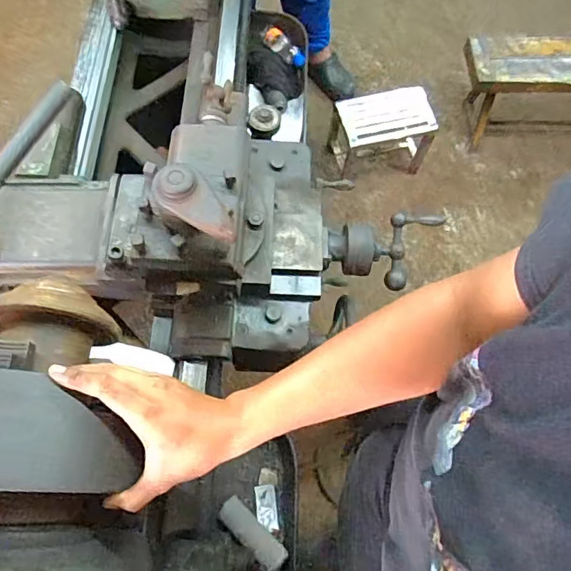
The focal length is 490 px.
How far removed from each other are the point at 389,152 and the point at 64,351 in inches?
58.41

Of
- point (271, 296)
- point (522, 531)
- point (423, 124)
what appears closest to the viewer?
point (522, 531)

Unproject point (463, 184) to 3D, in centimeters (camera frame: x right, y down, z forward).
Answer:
(65.0, -37.3, 181.0)

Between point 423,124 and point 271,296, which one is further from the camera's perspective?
point 423,124

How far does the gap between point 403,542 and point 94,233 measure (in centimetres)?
56.6

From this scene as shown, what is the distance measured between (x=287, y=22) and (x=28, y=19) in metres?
1.230

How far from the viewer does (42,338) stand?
50.5cm

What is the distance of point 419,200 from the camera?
1810mm

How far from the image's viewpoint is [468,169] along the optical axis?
1.796 metres

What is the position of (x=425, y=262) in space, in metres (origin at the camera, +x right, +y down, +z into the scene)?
(0.477, -0.079, 1.697)

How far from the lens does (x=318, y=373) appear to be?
0.444m

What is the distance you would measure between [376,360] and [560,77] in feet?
4.970

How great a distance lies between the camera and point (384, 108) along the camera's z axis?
156.9 centimetres

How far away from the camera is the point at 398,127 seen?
1554mm

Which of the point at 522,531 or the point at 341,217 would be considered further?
the point at 341,217

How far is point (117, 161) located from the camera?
923 millimetres

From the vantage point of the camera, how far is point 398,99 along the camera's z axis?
1.575 meters

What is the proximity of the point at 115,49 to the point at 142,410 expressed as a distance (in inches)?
32.67

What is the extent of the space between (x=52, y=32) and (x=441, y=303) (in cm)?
212.5

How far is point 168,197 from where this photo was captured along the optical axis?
1.635 ft

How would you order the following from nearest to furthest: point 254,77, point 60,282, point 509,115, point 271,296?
point 60,282, point 271,296, point 254,77, point 509,115

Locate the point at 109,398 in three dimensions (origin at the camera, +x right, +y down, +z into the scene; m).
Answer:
(-0.146, 0.093, 0.400)

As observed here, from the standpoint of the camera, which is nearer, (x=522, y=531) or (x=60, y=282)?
(x=522, y=531)
